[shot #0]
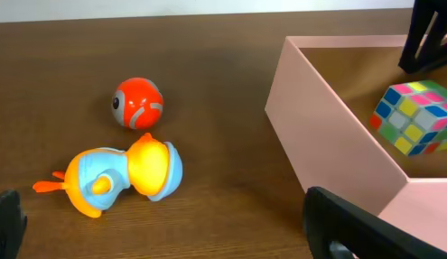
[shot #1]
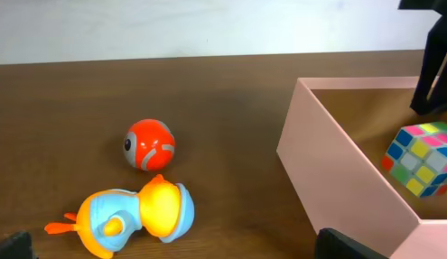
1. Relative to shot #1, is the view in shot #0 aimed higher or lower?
Lower.
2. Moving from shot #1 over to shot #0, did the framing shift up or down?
Down.
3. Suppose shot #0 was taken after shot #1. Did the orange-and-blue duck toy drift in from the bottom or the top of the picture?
The bottom.
